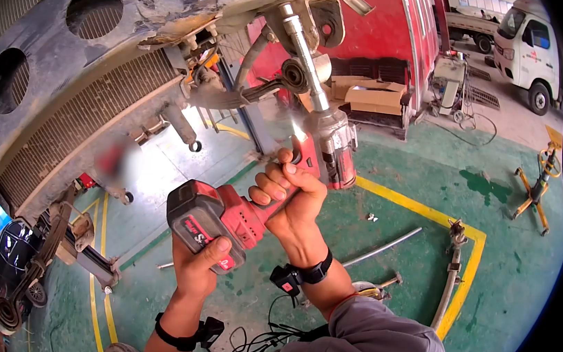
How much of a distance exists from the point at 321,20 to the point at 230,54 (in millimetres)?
955

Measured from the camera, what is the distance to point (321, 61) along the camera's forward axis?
0.296 metres

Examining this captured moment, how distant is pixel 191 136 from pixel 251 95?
9.13 inches

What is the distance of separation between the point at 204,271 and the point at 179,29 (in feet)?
0.834

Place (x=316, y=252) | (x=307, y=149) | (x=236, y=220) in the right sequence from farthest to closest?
1. (x=316, y=252)
2. (x=307, y=149)
3. (x=236, y=220)

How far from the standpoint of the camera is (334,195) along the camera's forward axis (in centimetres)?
208.4

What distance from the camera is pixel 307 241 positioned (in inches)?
12.04

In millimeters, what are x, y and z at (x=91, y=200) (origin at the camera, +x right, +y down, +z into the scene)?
(-4247, 693, 3361)

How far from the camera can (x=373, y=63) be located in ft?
7.734

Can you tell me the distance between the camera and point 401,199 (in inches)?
69.75

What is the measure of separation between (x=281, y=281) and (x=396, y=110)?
2.394 m

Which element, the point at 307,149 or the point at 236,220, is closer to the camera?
the point at 236,220

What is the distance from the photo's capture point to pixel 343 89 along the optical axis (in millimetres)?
2738

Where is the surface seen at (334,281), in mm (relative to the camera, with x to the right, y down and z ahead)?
(97, 187, 335)

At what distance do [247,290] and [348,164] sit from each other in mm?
1585

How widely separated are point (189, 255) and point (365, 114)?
2638mm

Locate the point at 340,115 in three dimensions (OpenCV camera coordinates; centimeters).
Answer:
(8.0, -7.8, 26.9)

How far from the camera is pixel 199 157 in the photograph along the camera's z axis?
3.463m

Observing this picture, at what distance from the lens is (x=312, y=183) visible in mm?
270

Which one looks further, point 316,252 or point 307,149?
point 316,252

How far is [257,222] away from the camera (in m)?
0.267

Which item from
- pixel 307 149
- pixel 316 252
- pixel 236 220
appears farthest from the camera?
pixel 316 252
